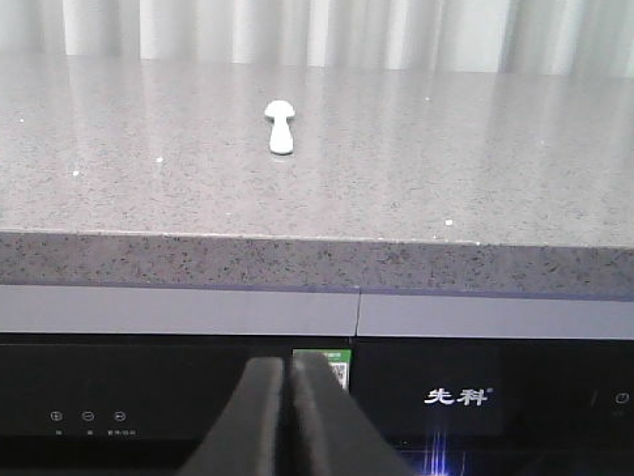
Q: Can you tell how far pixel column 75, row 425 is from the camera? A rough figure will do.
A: 51 centimetres
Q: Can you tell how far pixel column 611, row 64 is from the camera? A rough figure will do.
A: 110 centimetres
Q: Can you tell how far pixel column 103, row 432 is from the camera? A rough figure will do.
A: 52 centimetres
